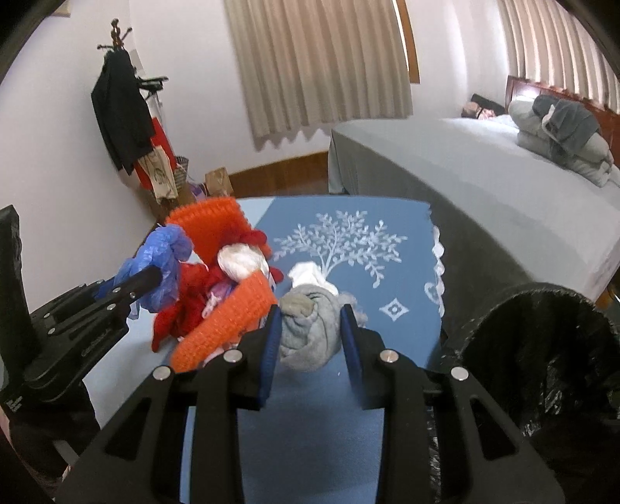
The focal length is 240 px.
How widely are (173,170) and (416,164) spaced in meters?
1.430

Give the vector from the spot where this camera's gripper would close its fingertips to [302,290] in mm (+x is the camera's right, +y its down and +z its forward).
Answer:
(-6, -17, 3)

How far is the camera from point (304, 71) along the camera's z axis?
155.9cm

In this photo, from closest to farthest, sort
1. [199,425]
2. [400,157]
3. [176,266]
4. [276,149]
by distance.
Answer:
[199,425], [176,266], [400,157], [276,149]

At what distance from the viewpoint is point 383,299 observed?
0.266m

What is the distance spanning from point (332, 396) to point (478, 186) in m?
0.648

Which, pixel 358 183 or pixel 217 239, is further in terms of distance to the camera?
pixel 358 183

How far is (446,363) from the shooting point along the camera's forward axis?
0.549 feet

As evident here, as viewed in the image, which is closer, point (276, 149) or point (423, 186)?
point (423, 186)

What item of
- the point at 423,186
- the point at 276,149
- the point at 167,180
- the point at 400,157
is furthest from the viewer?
the point at 276,149

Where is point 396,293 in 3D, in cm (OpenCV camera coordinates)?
(10.1, 4.6, 26.9)

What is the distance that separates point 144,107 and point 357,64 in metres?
1.714

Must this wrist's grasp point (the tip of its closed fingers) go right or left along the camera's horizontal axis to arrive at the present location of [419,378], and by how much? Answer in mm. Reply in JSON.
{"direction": "right", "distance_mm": 34}

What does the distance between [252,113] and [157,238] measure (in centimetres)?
198.5

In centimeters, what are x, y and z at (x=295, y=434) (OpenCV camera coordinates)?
(-1.4, 15.6, 16.4)

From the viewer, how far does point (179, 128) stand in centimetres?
167.6

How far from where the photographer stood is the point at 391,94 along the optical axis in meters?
1.747

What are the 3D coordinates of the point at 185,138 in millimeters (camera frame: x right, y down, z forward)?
(-1143, -1059, 1757)

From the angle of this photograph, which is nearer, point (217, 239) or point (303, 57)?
point (217, 239)

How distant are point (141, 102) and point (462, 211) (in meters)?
1.396

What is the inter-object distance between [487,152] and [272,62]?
1.718 metres

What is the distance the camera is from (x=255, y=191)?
7.117 feet

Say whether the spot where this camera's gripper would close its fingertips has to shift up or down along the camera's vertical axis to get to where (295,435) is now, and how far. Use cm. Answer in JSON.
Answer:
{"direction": "down", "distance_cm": 12.0}

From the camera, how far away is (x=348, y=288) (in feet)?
0.954

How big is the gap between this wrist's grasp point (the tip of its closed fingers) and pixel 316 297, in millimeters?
14

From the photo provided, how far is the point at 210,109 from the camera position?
1660 millimetres

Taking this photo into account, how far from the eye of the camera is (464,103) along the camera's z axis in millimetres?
1904
